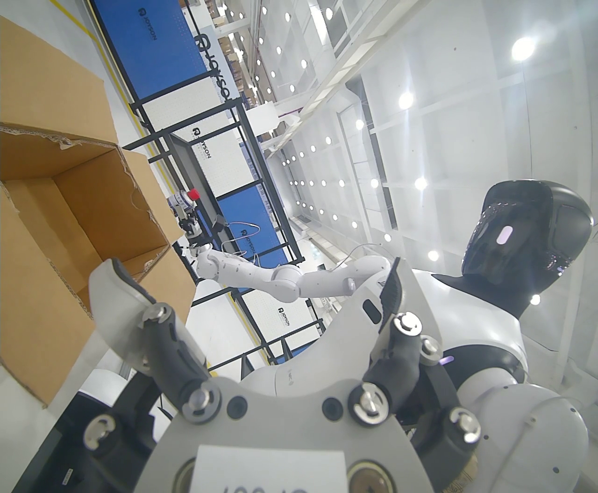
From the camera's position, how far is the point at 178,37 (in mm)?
2447

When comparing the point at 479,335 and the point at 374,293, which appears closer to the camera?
the point at 479,335

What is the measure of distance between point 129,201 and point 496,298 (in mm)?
762

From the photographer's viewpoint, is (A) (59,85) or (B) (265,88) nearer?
(A) (59,85)

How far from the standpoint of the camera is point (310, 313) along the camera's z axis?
12.218ft

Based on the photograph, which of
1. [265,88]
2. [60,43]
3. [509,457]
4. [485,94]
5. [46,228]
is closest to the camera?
[509,457]

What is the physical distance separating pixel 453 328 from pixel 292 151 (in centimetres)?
753.9

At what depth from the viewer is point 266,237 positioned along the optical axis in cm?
337.5

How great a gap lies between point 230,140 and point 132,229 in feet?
9.38

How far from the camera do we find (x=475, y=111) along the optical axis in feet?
12.93

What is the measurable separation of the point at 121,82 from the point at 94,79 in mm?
3173

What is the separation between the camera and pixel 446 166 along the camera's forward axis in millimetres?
4555

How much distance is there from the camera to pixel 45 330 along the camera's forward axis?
164 mm

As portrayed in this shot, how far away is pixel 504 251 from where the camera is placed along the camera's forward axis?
39.9 centimetres

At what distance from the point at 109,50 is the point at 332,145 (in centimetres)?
547.2

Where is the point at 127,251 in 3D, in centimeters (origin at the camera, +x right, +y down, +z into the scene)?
(-35.9, 0.2, 49.6)

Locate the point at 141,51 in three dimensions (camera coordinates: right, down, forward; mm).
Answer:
(-1701, -2349, 2433)

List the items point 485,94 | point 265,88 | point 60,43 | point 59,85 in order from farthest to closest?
1. point 265,88
2. point 485,94
3. point 60,43
4. point 59,85

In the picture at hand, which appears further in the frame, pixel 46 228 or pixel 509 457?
pixel 46 228

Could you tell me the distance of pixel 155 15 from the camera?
7.683 ft

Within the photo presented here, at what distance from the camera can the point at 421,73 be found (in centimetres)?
423.2

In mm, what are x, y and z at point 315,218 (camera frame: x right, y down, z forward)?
(1020, -1094, 7603)

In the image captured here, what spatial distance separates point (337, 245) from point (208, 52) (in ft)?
18.74
